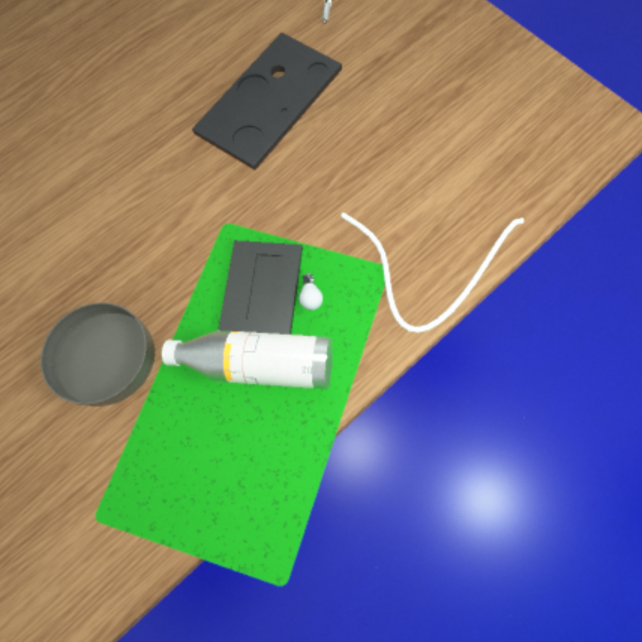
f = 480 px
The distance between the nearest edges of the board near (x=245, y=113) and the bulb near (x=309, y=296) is 187 millimeters.
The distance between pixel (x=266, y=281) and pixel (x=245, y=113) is 265 millimeters.
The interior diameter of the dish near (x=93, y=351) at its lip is 124 millimeters.
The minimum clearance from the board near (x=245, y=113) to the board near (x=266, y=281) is 115 millimeters.
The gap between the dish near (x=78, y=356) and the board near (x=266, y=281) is 82 millimeters.
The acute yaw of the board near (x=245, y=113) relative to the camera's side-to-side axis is 54°.
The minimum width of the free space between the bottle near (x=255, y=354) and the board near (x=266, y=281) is 14 millimeters.
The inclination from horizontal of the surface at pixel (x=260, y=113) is 0°.
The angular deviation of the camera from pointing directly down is 22°.
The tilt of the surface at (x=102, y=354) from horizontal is 0°.
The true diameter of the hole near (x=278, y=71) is 22 millimeters.
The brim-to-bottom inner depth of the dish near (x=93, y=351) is 27 millimeters.
